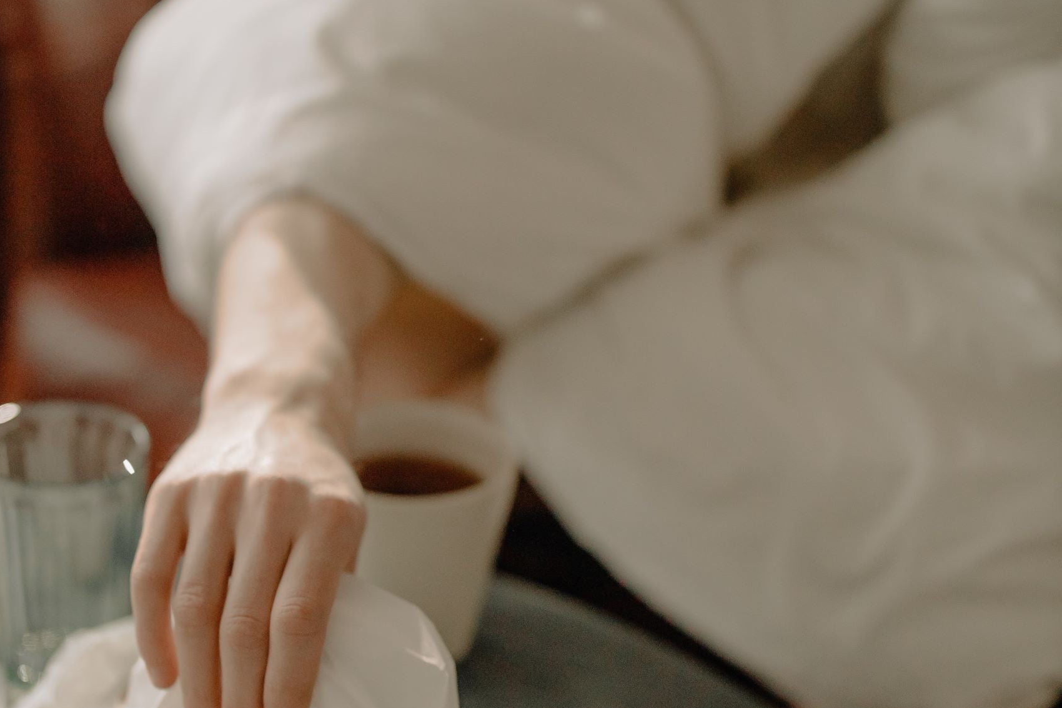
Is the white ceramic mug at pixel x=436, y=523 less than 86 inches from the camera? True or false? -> true
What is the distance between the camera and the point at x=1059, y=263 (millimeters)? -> 1172 millimeters
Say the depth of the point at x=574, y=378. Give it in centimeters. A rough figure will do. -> 122 centimeters
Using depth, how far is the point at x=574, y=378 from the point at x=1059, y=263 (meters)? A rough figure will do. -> 0.27 meters
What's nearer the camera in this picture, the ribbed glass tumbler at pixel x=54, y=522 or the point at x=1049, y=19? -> the ribbed glass tumbler at pixel x=54, y=522
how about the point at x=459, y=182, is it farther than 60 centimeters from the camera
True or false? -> true
